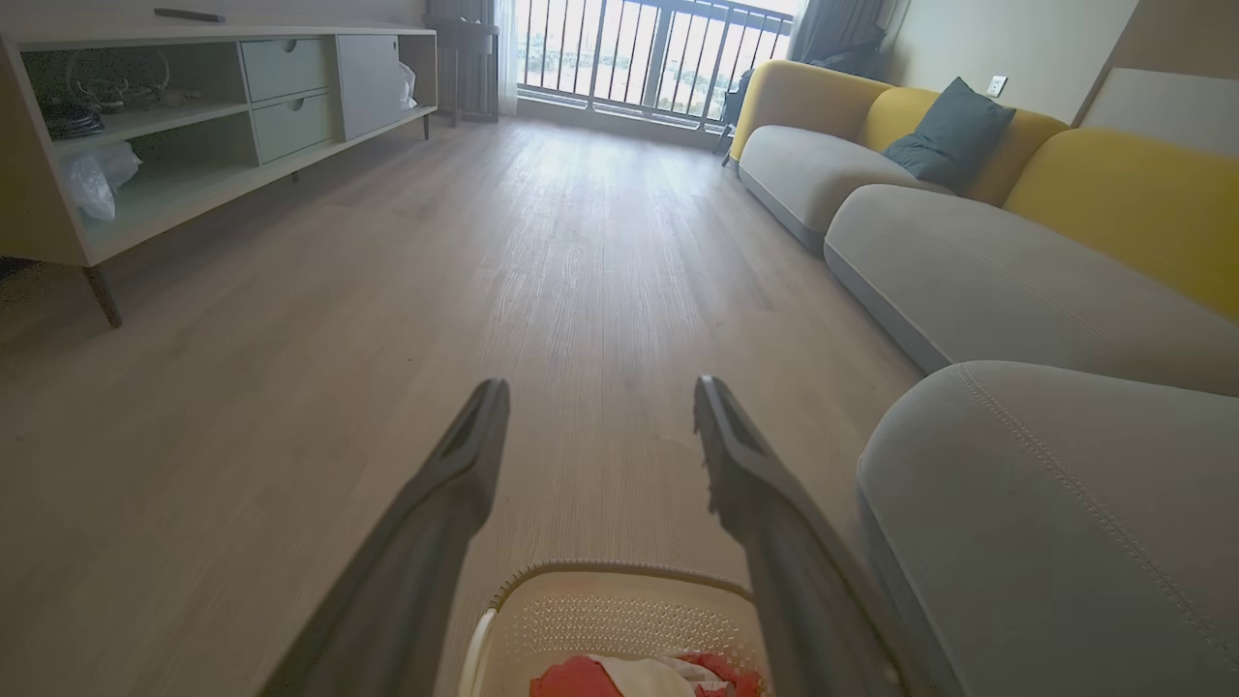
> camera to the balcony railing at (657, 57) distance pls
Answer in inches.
129.2 in
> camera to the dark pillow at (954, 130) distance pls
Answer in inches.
66.2 in
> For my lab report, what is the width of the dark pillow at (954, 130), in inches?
13.9 in
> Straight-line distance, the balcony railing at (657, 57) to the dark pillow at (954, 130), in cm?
220.3 cm
